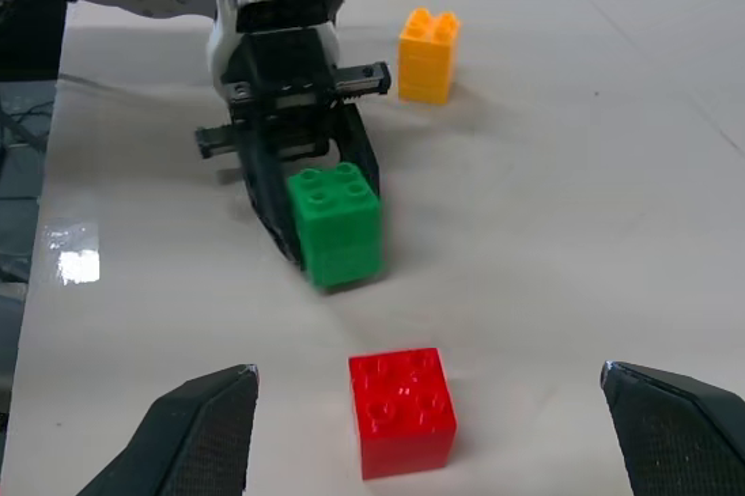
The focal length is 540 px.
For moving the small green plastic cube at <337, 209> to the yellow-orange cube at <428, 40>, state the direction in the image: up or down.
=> up
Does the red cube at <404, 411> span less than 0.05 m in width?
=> yes
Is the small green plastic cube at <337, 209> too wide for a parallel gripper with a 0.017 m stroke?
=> yes
